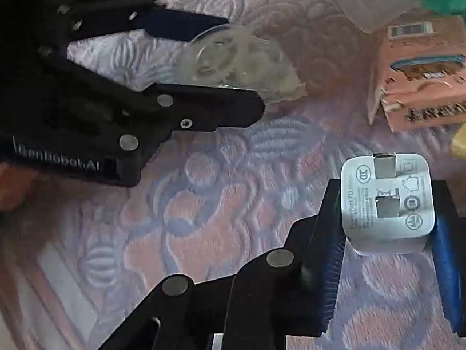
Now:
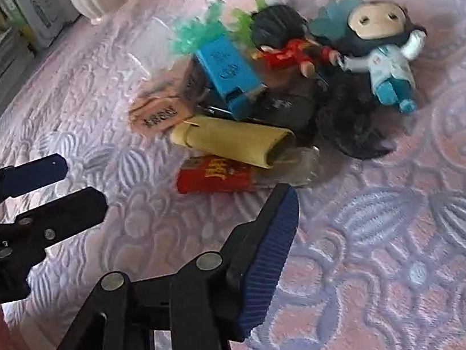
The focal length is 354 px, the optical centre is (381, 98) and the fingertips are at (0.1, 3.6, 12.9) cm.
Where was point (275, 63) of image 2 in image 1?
out of view
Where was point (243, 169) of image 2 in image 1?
out of view
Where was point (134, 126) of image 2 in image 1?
[391, 116]
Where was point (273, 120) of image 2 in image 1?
out of view
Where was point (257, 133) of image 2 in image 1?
out of view
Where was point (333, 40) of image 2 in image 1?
out of view
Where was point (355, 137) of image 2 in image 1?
out of view
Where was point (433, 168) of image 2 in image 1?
out of view
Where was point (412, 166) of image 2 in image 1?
out of view
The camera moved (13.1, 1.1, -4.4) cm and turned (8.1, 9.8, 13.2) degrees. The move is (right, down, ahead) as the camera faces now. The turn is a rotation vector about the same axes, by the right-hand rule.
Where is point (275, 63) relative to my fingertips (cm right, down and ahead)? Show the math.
In image 1: out of view, so can't triangulate
Depth ~ 18.9 cm
Right of the camera ~ -5.9 cm
Down from the camera ~ -1.9 cm
From the fingertips = (right, down, depth) - fingertips = (-5.9, -1.9, 18.9) - (0.1, 3.6, 12.9) = (-6.0, -5.5, 6.0) cm
Is that point where the fingertips would close? no
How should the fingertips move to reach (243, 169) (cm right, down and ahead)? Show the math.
In image 1: out of view, so can't triangulate
Depth ~ 15.6 cm
Right of the camera ~ -6.5 cm
Down from the camera ~ 3.4 cm
From the fingertips = (right, down, depth) - fingertips = (-6.5, 3.4, 15.6) - (0.1, 3.6, 12.9) = (-6.6, -0.2, 2.7) cm
Is that point where the fingertips would close? no
